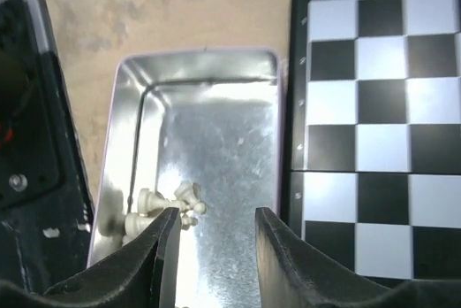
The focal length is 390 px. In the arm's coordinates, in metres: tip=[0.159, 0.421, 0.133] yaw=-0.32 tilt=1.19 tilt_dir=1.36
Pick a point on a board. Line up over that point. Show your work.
Board: at (435, 144)
Going straight down, the gripper lands at: (258, 242)
Error right in the image ≈ 0.113 m
Error up in the image ≈ 0.056 m
Image right, in the arm's axes = (cos(yaw), sin(yaw)) = (cos(-0.32), sin(-0.32)) = (0.949, -0.315)
Image up, in the arm's axes = (-sin(yaw), cos(yaw)) = (0.315, 0.949)
Move = error right × image right + error up × image up = 0.113 × (0.949, -0.315) + 0.056 × (0.315, 0.949) = (0.125, 0.018) m
Target = tip + move = (0.159, 0.421) + (0.125, 0.018) = (0.284, 0.439) m
Length of the move = √(0.125² + 0.018²) = 0.126 m
Lined up already (within 0.02 m)? 0.126 ≥ 0.02, so no
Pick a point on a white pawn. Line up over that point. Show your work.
White pawn: at (189, 190)
Going straight down, the gripper lands at: (258, 242)
Error right in the image ≈ -0.048 m
Error up in the image ≈ 0.037 m
Image right, in the arm's axes = (cos(yaw), sin(yaw)) = (cos(-0.32), sin(-0.32)) = (0.949, -0.315)
Image up, in the arm's axes = (-sin(yaw), cos(yaw)) = (0.315, 0.949)
Move = error right × image right + error up × image up = -0.048 × (0.949, -0.315) + 0.037 × (0.315, 0.949) = (-0.034, 0.050) m
Target = tip + move = (0.159, 0.421) + (-0.034, 0.050) = (0.125, 0.471) m
Length of the move = √((-0.034)² + 0.050²) = 0.060 m
Lined up already (within 0.02 m)? 0.060 ≥ 0.02, so no
